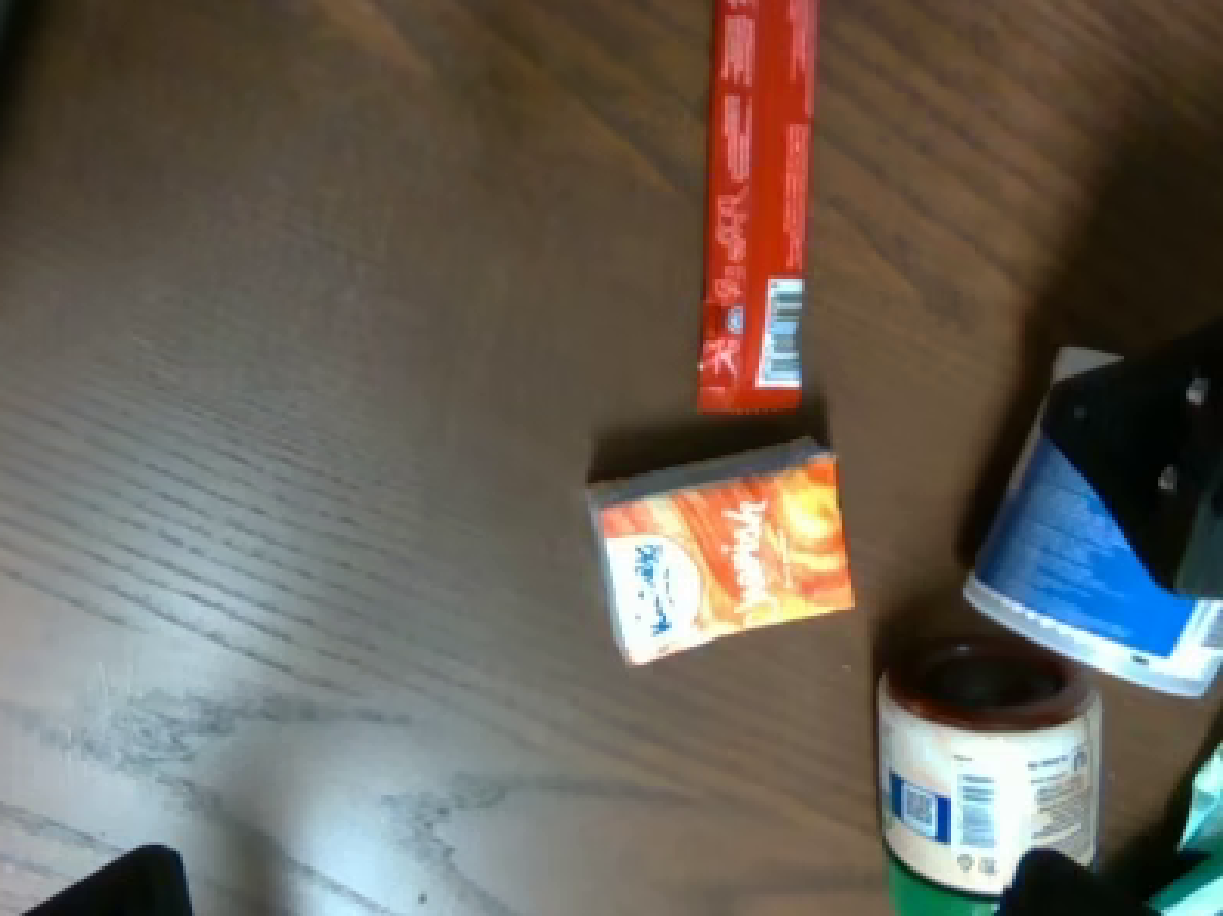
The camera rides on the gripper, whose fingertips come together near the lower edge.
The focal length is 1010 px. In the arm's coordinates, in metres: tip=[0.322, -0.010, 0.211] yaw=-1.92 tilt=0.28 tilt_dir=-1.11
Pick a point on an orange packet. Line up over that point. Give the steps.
Orange packet: at (719, 530)
Where the gripper would land: (443, 481)
Gap right in the picture ≈ 0.077 m
Gap up in the picture ≈ -0.011 m
Picture right, in the arm's axes = (cos(yaw), sin(yaw)) = (cos(-1.92), sin(-1.92)) = (-0.342, -0.940)
Picture up, in the arm's axes = (-sin(yaw), cos(yaw)) = (0.940, -0.342)
Move = gap right · picture right + gap up · picture up = 0.077 · (-0.342, -0.940) + (-0.011) · (0.940, -0.342) = (-0.037, -0.069) m
Goal = tip + move = (0.322, -0.010) + (-0.037, -0.069) = (0.285, -0.079) m
Length of the move = √((-0.037)² + (-0.069)²) = 0.078 m
Lined up before moving (within 0.02 m)? 0.078 ≥ 0.02, so no
